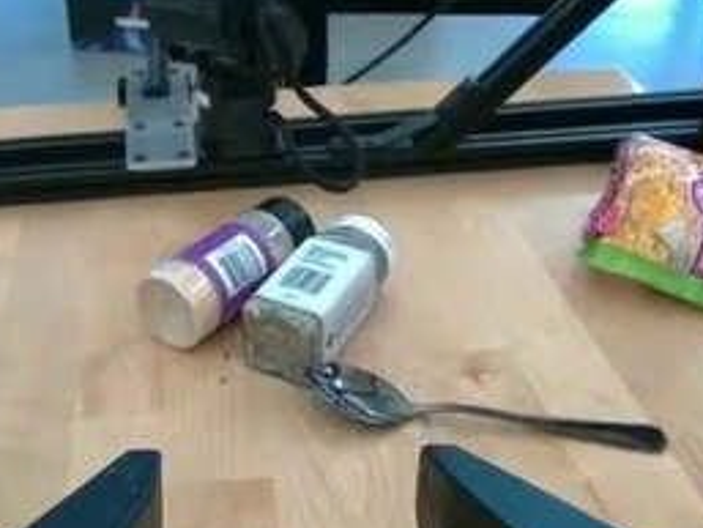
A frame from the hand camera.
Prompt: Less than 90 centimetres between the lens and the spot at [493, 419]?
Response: Yes.

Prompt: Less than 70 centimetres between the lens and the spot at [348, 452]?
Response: Yes.

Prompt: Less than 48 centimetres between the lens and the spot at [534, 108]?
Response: No.

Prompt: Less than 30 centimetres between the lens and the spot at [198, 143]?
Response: No.

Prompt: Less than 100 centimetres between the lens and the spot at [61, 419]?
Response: Yes.

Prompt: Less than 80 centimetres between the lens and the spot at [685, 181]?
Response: Yes.

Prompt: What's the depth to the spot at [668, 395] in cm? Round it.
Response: 47 centimetres.

